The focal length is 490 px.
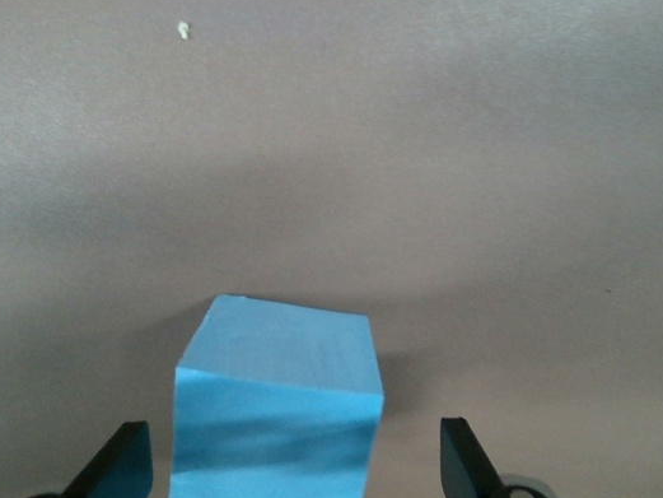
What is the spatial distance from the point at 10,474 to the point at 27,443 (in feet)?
0.060

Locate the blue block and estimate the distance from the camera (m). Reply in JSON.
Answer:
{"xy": [275, 445], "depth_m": 0.141}

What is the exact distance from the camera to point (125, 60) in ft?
0.559

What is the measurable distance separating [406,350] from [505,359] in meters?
0.042

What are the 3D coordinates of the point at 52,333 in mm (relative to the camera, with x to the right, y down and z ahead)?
(-113, 34, 197)

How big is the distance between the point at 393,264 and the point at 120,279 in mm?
107

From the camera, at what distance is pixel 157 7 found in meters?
0.167

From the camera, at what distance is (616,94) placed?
6.97 inches

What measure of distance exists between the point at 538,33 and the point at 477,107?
3.2cm

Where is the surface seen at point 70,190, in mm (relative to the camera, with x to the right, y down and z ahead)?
(-97, -22, 181)

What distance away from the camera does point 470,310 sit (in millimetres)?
199

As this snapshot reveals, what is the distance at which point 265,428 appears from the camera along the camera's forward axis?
14.0cm

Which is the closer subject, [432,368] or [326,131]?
[326,131]

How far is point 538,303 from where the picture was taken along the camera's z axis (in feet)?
0.651

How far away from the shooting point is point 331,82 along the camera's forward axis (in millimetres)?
175

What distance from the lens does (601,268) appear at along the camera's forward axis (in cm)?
19.5

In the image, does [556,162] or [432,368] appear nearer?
[556,162]
